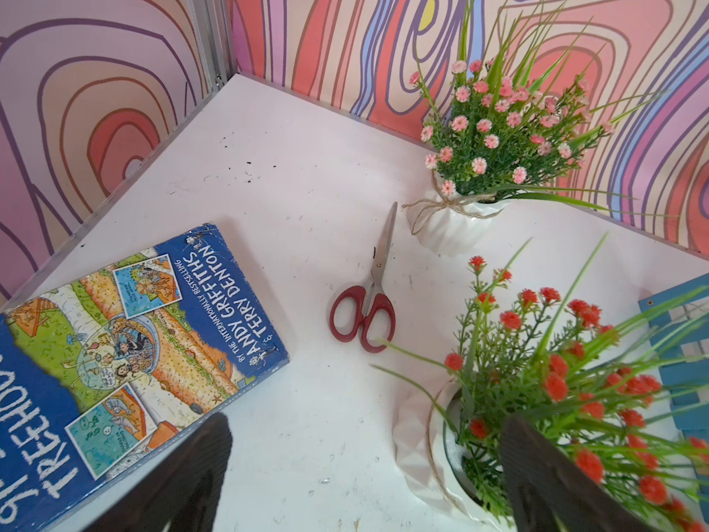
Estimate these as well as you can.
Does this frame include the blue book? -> Yes
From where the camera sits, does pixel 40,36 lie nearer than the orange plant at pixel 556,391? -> No
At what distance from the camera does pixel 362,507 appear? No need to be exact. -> 226 millimeters
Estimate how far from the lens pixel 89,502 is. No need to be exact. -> 198 millimeters
